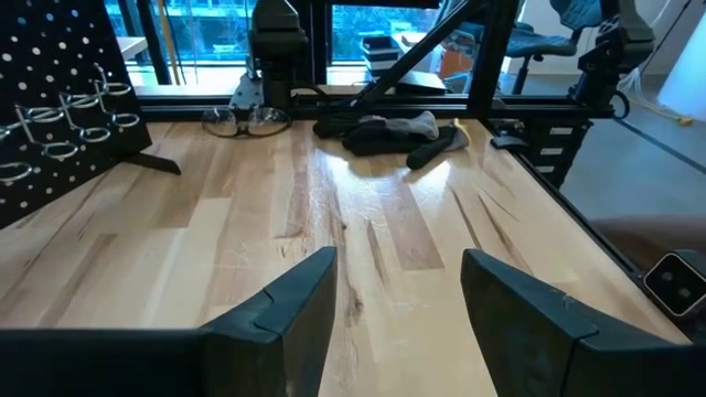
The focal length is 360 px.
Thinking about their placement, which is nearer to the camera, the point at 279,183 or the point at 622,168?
the point at 279,183

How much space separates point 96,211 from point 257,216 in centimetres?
18.3

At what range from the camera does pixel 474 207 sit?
441 mm

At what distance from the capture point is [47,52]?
0.362 m

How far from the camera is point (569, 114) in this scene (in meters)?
0.678

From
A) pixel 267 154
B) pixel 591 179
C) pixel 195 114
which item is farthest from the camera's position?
pixel 591 179

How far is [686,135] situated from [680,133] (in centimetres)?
3.8

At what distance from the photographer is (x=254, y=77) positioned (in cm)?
70.3

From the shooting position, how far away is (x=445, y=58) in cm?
303.6

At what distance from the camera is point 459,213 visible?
43.1cm

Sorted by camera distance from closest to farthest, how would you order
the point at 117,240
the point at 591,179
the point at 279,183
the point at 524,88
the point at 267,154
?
1. the point at 117,240
2. the point at 279,183
3. the point at 267,154
4. the point at 591,179
5. the point at 524,88

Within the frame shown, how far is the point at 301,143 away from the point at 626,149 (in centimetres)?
258.3

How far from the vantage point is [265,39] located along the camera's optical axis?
53.1cm

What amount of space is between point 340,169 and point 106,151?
0.300 metres

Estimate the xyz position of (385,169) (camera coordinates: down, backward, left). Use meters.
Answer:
(-0.047, -0.504, -0.041)

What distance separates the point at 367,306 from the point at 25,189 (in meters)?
0.388

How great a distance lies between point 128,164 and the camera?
482 mm

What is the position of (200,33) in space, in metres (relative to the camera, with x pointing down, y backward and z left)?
(-1.339, -2.809, 1.236)

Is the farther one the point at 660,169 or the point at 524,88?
the point at 524,88

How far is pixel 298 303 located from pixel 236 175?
17.02 inches

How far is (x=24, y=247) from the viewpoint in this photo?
351mm

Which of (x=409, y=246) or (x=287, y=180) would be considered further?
(x=287, y=180)

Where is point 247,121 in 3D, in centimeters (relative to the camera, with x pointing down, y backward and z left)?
(-13.5, -59.7, 18.2)
